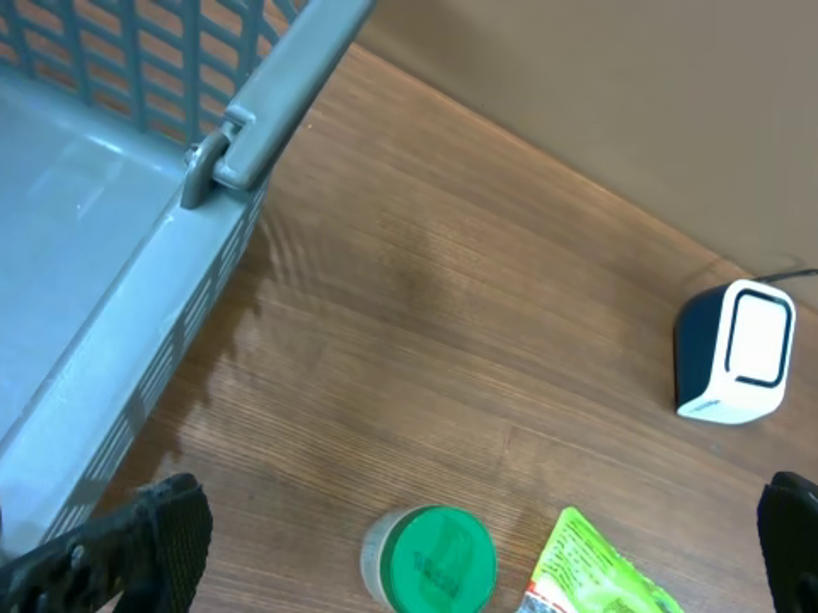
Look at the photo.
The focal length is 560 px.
If the robot finishes with the green packet located at (585, 579) and moves on to the green round lid, is its sideways motion in the image to the left or right?
left
If a robot misplaced the green round lid onto the green packet located at (585, 579)'s location, which direction in the image fixes it, left or right?
left
